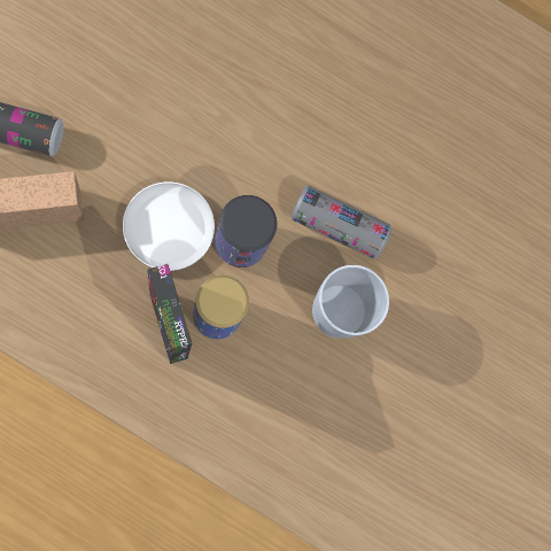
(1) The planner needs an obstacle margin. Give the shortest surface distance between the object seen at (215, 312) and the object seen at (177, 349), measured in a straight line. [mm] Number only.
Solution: 22
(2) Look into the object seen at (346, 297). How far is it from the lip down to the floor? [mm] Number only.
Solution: 89
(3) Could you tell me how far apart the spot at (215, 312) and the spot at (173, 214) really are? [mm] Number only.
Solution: 202
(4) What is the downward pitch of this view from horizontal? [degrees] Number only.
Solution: 76
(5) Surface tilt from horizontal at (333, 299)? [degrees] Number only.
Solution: 0
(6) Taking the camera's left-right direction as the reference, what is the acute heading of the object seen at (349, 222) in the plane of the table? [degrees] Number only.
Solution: 25
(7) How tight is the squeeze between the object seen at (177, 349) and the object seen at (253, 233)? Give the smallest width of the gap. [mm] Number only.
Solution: 87
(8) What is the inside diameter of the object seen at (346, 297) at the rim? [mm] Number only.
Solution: 85
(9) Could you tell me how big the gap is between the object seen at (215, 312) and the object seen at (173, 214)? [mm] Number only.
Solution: 43
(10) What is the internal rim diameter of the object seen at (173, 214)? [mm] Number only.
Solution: 122
